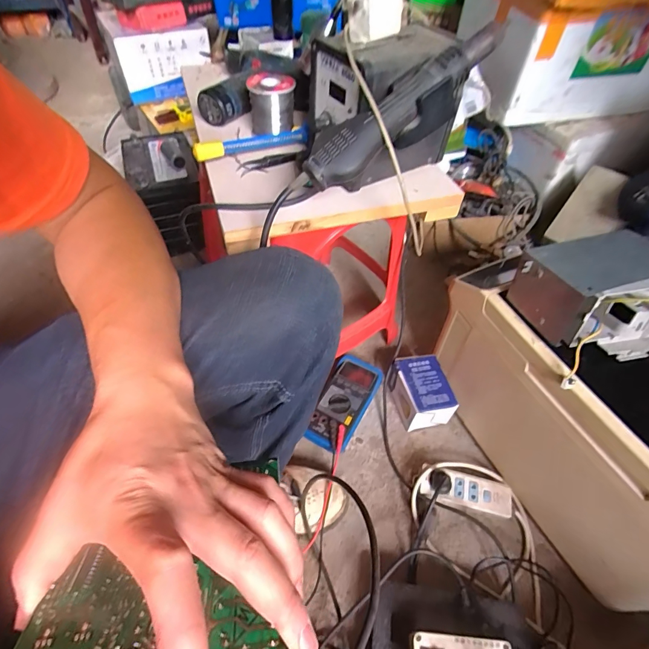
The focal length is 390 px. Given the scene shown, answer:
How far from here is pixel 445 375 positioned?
754mm

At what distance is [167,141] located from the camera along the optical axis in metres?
0.992

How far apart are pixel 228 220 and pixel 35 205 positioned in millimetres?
188

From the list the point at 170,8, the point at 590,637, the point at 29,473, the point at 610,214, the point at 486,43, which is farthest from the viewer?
the point at 170,8

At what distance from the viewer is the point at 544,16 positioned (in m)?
0.688

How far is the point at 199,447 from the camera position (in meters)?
0.230

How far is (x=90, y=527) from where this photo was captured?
0.617 ft

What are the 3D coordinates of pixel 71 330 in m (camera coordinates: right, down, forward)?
(-0.229, 0.005, 0.349)

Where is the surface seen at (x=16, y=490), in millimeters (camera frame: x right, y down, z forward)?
(-231, 124, 289)

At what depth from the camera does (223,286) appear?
0.310 meters

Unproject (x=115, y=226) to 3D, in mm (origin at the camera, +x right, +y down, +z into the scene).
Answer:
(-170, -80, 314)

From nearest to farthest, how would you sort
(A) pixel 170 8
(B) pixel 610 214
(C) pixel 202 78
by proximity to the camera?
(C) pixel 202 78 < (B) pixel 610 214 < (A) pixel 170 8

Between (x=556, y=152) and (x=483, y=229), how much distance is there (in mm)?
231

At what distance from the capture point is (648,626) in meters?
0.565

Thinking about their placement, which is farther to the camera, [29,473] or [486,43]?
[486,43]

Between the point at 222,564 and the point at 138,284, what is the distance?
0.201 m

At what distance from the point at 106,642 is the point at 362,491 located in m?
0.554

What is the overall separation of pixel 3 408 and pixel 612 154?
4.201 feet

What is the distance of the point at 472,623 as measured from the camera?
531 mm

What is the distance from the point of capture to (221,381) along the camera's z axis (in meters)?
0.319

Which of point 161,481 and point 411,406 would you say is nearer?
point 161,481

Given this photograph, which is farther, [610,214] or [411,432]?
[610,214]

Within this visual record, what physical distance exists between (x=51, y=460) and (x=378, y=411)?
589 mm
